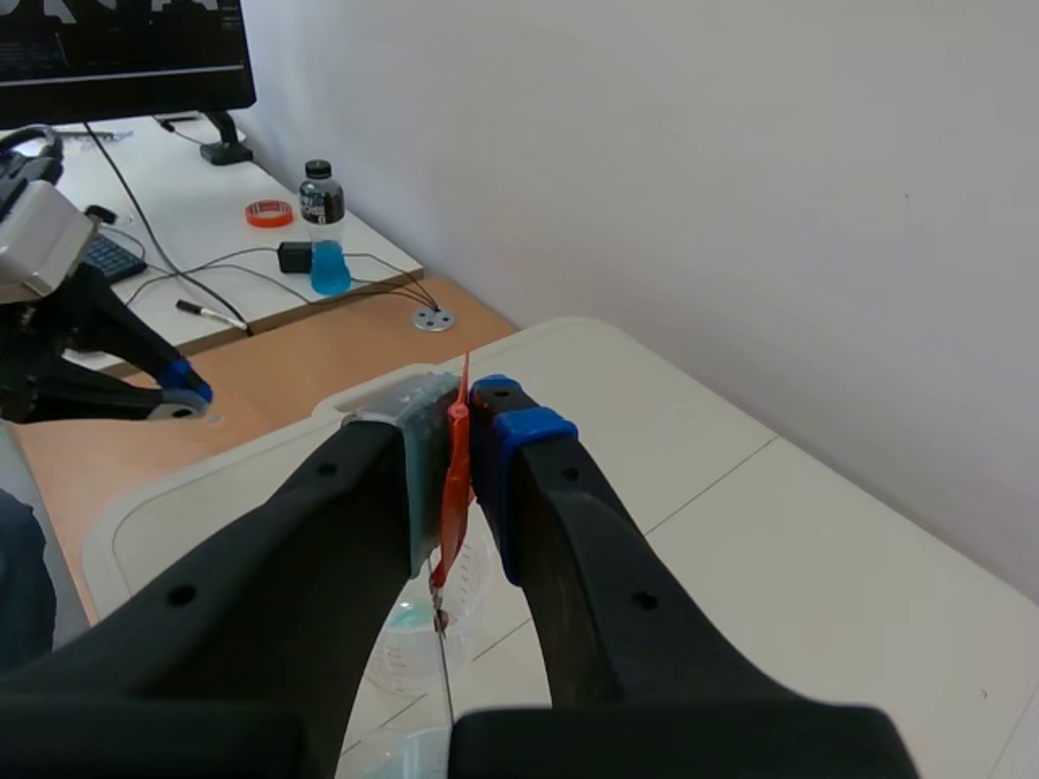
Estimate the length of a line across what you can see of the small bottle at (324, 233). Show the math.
Physical size ~ 23.4 cm
Edge pixels: (319, 159), (329, 293)
Size in the image = sqrt((329 - 319)**2 + (293 - 159)**2) = 134 px
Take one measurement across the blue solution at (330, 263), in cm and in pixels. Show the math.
Physical size ~ 9.4 cm
Edge pixels: (330, 241), (330, 294)
Size in the image = 294 - 241 = 53 px
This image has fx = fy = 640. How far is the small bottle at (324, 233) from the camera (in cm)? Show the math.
Depth = focal length * physical size / size in the image = 640 * 23.4 / 134 = 111.8 cm
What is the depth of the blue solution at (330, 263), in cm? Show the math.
Depth = focal length * physical size / size in the image = 640 * 9.4 / 53 = 113.5 cm
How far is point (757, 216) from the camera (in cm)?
69.7
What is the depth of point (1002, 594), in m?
0.49
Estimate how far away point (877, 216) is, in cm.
60.3
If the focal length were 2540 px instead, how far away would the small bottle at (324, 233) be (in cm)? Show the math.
Depth = focal length * physical size / size in the image = 2540 * 23.4 / 134 = 443.6 cm
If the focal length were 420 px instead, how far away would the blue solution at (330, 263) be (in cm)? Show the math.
Depth = focal length * physical size / size in the image = 420 * 9.4 / 53 = 74.5 cm
